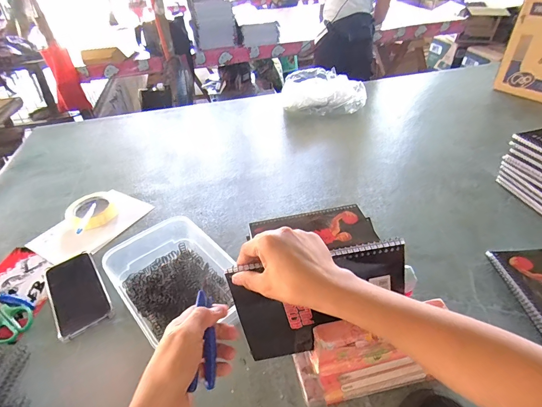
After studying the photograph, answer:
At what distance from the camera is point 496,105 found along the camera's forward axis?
1121mm

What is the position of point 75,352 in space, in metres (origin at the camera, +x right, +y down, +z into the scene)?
(-0.286, 0.218, 0.471)

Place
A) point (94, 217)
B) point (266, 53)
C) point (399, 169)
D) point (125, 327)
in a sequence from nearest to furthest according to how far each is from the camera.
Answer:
point (125, 327), point (94, 217), point (399, 169), point (266, 53)

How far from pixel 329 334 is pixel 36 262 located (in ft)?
1.926

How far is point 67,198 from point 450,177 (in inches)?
37.29

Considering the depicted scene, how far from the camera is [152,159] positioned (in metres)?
0.925

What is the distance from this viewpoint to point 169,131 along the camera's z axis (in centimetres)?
104.4

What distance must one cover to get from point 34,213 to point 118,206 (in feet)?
0.686

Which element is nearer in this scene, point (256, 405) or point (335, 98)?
point (256, 405)

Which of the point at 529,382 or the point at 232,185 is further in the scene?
the point at 232,185

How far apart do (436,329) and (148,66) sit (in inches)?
83.59

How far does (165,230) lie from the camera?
647 millimetres

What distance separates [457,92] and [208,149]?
2.910 ft

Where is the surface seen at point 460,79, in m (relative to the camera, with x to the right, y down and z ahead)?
(0.720, -0.473, 1.232)

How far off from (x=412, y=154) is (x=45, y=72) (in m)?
2.192

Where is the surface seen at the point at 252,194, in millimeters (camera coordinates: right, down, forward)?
(-42, -22, 749)

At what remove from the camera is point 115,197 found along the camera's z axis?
2.516 feet

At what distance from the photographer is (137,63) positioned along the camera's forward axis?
6.281ft

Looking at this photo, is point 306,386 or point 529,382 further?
point 306,386

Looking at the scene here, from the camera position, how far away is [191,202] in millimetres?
734

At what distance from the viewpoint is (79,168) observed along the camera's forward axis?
914 mm

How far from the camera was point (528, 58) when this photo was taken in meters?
1.059

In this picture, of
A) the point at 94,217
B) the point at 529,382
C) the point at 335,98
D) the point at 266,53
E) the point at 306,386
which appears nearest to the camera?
the point at 529,382
